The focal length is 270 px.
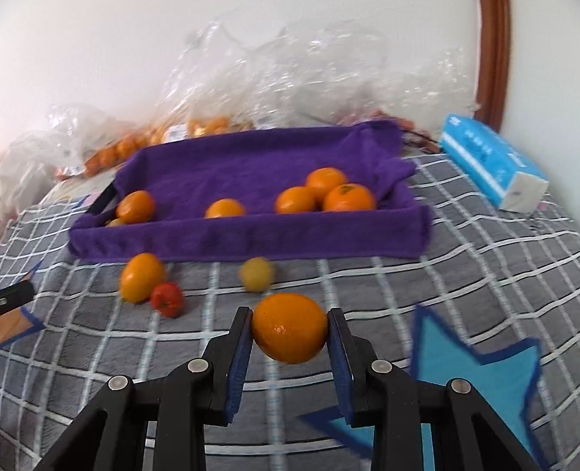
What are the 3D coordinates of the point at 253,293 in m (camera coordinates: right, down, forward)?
(-0.026, 0.041, 0.186)

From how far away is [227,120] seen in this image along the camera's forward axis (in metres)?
0.422

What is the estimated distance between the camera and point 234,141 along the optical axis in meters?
0.350

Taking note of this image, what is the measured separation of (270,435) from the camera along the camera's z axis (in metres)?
0.105

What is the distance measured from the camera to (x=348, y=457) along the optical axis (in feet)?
0.305

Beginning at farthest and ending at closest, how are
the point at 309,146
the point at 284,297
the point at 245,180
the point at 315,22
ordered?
the point at 315,22
the point at 309,146
the point at 245,180
the point at 284,297

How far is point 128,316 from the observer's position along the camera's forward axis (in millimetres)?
170

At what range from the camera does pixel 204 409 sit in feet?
0.196

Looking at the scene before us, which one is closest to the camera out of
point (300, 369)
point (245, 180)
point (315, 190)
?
point (300, 369)

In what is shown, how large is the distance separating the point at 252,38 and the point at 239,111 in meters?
0.169

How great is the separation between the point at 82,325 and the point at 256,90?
397 mm

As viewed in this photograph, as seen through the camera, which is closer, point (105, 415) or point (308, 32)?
point (105, 415)

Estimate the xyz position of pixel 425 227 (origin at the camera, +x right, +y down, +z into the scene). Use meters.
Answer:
(0.118, -0.008, 0.213)

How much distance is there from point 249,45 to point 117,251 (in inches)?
16.64

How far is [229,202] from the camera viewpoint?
0.719 ft

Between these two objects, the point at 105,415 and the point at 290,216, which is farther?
the point at 290,216

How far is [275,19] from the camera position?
0.374 meters

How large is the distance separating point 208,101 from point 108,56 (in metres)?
0.284

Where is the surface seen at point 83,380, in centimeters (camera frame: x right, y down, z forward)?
(-14.0, 9.6, 12.2)

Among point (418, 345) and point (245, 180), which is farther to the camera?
point (245, 180)

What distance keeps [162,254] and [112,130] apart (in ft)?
1.128

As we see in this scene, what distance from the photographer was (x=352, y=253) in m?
0.203

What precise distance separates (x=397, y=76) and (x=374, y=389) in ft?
1.764
